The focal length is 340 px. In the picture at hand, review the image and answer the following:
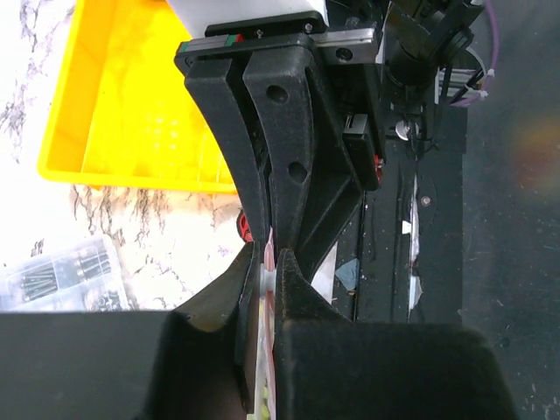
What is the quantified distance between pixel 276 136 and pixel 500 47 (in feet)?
1.656

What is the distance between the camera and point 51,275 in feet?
1.317

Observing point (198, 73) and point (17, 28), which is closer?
point (198, 73)

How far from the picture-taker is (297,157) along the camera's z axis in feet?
0.443

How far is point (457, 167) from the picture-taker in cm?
44.2

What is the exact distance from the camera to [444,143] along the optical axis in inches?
17.68

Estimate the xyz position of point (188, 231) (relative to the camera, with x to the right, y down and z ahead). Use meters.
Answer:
(-0.119, 0.022, 0.436)

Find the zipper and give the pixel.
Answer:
(267,368)

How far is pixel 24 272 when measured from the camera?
395 millimetres

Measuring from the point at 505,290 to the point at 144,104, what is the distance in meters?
0.524

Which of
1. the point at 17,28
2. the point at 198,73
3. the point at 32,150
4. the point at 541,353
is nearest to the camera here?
the point at 198,73

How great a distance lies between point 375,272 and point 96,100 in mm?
442

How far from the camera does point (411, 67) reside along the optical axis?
420mm

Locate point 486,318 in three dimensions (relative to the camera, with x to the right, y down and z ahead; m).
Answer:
(0.241, 0.124, 0.402)

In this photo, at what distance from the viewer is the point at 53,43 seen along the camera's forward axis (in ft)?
1.642

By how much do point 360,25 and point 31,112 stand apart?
1.743 ft

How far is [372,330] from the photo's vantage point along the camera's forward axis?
0.104 ft

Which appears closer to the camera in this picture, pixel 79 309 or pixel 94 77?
pixel 79 309
